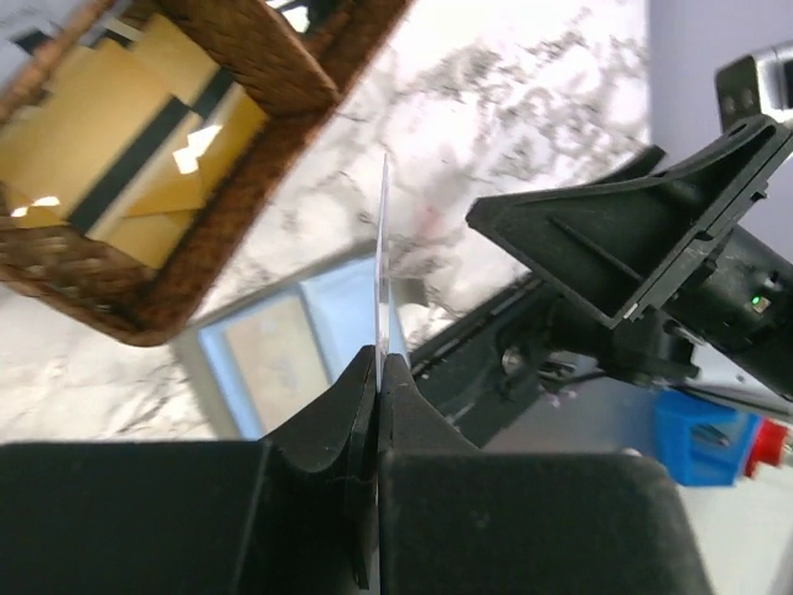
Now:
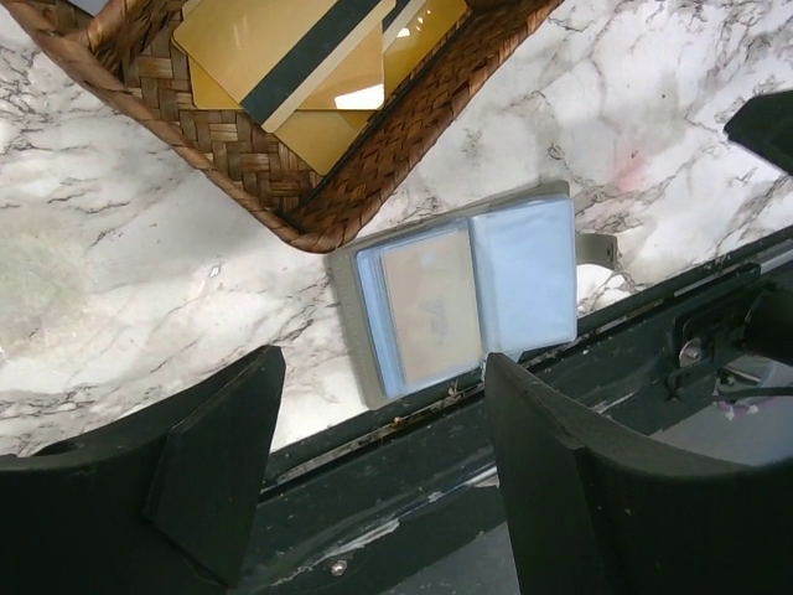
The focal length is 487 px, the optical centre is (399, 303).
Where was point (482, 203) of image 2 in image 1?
[308, 269]
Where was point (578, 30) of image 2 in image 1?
[363, 120]
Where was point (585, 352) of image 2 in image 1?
[425, 377]
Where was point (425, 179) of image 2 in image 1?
[253, 256]
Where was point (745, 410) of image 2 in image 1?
[567, 396]
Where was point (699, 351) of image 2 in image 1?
[519, 357]
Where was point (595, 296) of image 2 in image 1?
[424, 329]
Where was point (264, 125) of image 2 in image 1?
[90, 234]
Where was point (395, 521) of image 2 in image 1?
hidden
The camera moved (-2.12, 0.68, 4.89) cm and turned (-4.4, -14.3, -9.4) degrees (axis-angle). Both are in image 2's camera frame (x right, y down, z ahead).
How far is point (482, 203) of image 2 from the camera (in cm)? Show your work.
In image 1: (308, 269)
Lens distortion: small
Corrected for the turn = (308, 269) rotated by (4.4, 14.3, 9.4) degrees = (440, 227)
Parallax in x = 440 - 482 = -42 px
Pixels from centre = 440 - 399 = 41 px
Depth = (focal length * move right - pixels from centre * move ahead) / parallax = (487 * (-2.12) - 41 * 4.89) / (-42) = (-1032.44 - 200.49) / (-42) = -1232.93 / (-42) = 29.4 cm
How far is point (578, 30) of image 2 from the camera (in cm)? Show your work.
In image 1: (363, 120)
Lens distortion: small
Corrected for the turn = (363, 120) rotated by (4.4, 14.3, 9.4) degrees = (521, 78)
Parallax in x = 521 - 578 = -57 px
Pixels from centre = 521 - 399 = 122 px
Depth = (focal length * move right - pixels from centre * move ahead) / parallax = (487 * (-2.12) - 122 * 4.89) / (-57) = (-1032.44 - 596.58) / (-57) = -1629.02 / (-57) = 28.6 cm
